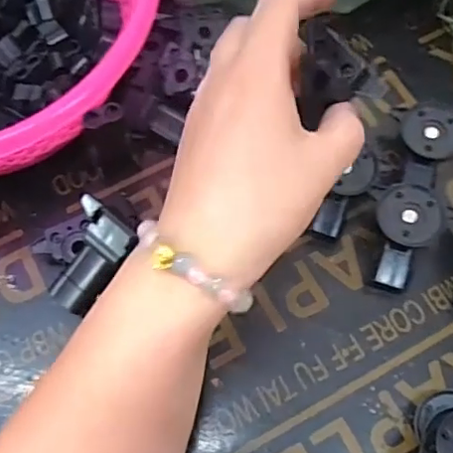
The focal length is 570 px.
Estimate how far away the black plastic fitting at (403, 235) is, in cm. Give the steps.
Endpoints: (405, 184), (400, 292)
Actual span ~ 7.1 cm
Apparent span = sqrt((405 - 400)**2 + (292 - 184)**2) = 108 px
Depth = focal length * actual span / apparent span = 570 * 7.1 / 108 = 37.5 cm
